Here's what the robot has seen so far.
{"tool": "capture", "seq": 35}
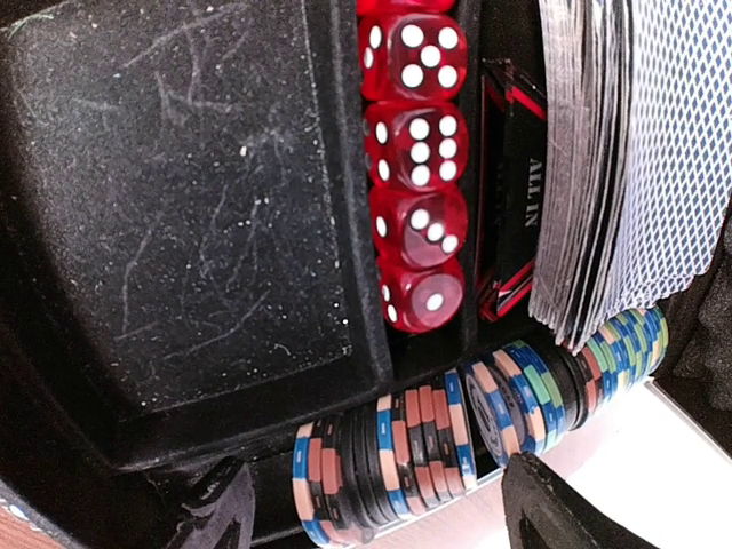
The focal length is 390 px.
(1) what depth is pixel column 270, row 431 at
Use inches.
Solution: about 3.4 in
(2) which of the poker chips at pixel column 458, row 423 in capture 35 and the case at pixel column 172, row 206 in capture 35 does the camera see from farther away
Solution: the poker chips
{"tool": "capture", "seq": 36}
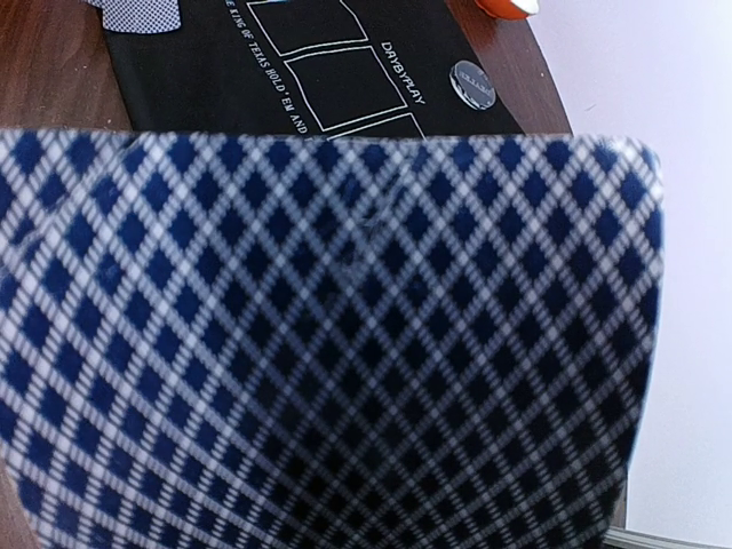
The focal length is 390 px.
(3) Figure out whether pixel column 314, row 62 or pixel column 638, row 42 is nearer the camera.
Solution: pixel column 314, row 62
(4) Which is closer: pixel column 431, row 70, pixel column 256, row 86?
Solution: pixel column 256, row 86
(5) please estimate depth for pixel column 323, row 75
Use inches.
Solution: about 11.4 in
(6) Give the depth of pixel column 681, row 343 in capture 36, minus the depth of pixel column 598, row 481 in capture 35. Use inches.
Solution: 3.3 in
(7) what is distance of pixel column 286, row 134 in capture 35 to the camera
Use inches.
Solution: about 2.7 in
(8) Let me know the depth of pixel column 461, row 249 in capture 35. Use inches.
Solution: about 3.5 in
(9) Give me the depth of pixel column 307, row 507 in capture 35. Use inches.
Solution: about 3.1 in
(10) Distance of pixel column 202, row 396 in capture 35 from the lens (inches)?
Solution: about 3.5 in
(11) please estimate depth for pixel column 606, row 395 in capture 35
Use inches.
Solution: about 4.0 in
